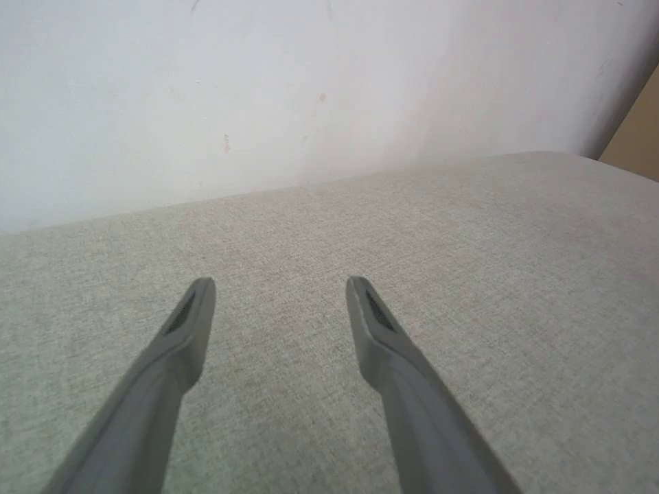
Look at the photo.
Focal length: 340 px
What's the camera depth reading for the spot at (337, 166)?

Approximately 19.0 inches.

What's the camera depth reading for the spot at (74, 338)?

Approximately 5.4 inches.

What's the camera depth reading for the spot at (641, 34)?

Approximately 30.1 inches.

